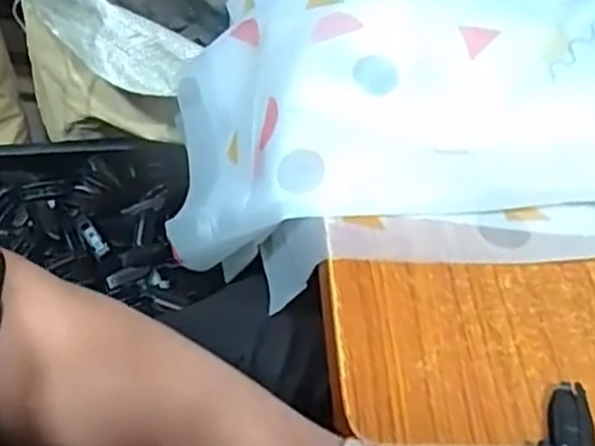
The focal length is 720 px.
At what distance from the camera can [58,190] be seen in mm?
797

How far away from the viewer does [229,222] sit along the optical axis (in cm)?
51.1

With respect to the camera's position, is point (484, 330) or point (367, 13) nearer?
point (484, 330)

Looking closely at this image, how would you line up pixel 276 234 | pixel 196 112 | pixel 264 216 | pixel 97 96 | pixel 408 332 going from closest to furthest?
1. pixel 408 332
2. pixel 264 216
3. pixel 276 234
4. pixel 196 112
5. pixel 97 96

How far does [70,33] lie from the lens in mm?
686

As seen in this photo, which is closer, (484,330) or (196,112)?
(484,330)

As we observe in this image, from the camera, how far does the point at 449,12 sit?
497 mm

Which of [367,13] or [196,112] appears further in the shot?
[196,112]

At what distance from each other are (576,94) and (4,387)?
0.399m

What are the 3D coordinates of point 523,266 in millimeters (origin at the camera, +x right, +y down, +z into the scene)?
(134, 25, 456)

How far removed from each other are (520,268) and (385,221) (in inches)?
3.29

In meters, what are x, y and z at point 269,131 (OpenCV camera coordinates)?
(-0.021, -0.064, 0.497)

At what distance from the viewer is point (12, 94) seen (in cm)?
91.6

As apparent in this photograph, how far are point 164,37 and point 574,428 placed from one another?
474 millimetres

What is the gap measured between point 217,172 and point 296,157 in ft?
0.408

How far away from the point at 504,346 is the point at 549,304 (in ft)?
0.140

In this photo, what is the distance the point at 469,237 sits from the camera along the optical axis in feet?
1.537

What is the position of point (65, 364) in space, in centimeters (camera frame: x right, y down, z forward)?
(-10.5, 6.4, 31.8)

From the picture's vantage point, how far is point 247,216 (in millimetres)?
488

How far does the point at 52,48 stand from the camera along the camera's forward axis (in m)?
0.735

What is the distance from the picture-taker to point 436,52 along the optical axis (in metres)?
0.495

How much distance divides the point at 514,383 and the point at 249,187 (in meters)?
0.211

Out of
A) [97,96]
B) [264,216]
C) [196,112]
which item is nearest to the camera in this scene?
[264,216]
